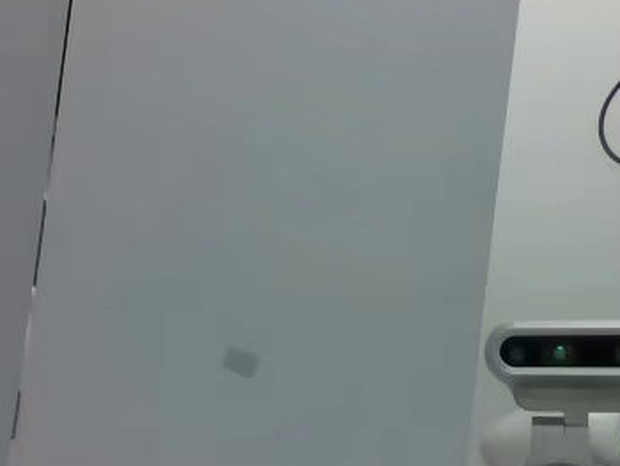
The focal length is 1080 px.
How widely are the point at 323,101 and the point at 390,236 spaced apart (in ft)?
0.419

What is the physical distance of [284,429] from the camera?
36.04 inches

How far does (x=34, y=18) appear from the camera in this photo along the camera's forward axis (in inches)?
35.05

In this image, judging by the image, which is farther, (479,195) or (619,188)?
(619,188)

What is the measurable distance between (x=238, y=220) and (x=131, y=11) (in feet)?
0.655

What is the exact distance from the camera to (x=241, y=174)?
92.3 centimetres

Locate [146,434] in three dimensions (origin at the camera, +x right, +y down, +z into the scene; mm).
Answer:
(-141, 174, 917)

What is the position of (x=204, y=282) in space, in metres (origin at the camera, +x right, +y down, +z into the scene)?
(-0.090, 0.042, 0.920)

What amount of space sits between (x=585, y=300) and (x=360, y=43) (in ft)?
3.037

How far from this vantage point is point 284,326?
91.8cm

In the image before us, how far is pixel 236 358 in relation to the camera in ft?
3.011

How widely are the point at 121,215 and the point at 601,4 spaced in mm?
1074

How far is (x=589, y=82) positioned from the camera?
173.2 centimetres

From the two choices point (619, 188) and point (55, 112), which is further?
point (619, 188)

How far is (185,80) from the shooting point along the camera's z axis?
0.926m

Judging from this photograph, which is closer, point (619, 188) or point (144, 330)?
point (144, 330)

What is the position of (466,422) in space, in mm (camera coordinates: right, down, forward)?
(133, 161, 916)

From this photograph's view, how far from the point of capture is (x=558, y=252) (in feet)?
5.658

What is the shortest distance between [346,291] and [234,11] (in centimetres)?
25.6

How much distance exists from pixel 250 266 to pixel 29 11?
0.907 feet

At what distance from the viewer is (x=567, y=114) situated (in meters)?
1.731
